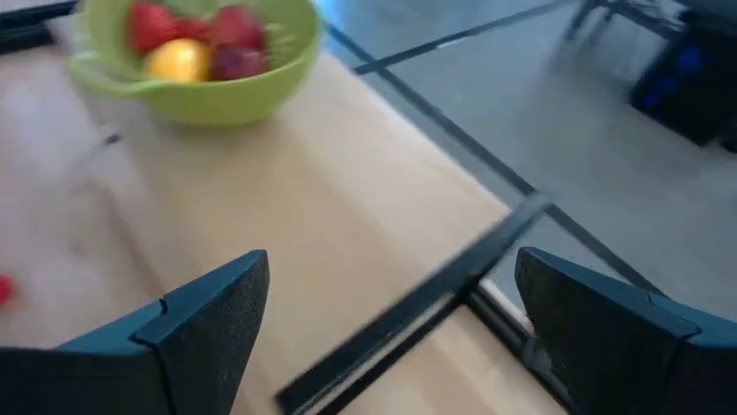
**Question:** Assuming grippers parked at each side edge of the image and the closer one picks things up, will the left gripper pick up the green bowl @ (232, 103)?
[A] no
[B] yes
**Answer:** B

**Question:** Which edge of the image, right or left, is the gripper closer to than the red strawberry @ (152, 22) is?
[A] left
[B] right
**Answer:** B

